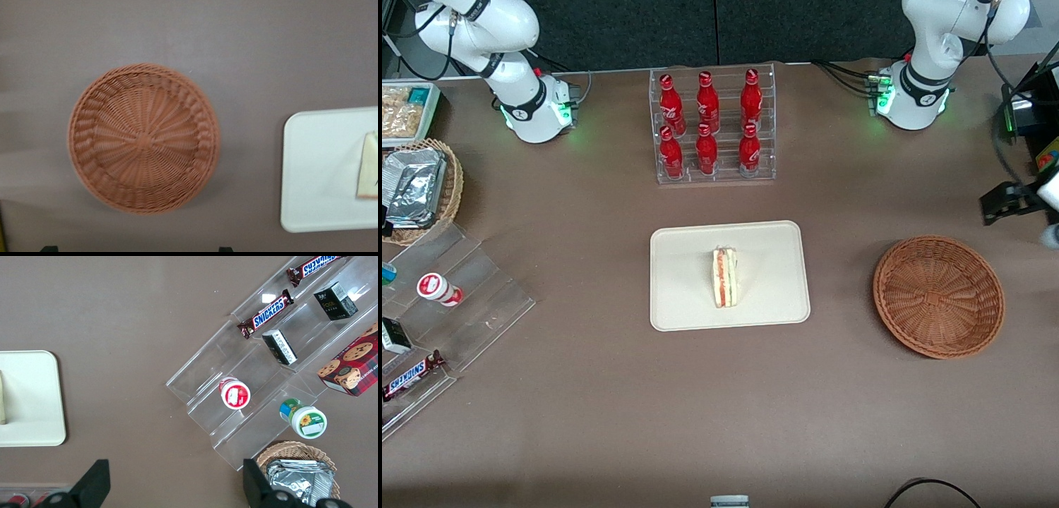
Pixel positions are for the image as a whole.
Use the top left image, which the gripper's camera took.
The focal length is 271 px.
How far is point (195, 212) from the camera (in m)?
0.608
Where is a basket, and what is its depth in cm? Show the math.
Pixel: (144, 139)
Opposite edges: (67, 138), (219, 138)
Size in pixels = 219 − 67 = 152 px
True size ≈ 29.4 cm
Distance from the camera = focal length × true size / size in pixels = 271 × 29.4 / 152 = 52.4 cm
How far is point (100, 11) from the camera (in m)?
0.513
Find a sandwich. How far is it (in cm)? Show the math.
Pixel: (369, 175)
Opposite edges: (369, 132), (369, 198)
Size in pixels = 198 − 132 = 66 px
True size ≈ 14.5 cm
Distance from the camera = focal length × true size / size in pixels = 271 × 14.5 / 66 = 59.5 cm
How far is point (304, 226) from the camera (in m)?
0.604
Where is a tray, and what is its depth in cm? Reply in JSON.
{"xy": [326, 171], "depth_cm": 57.2}
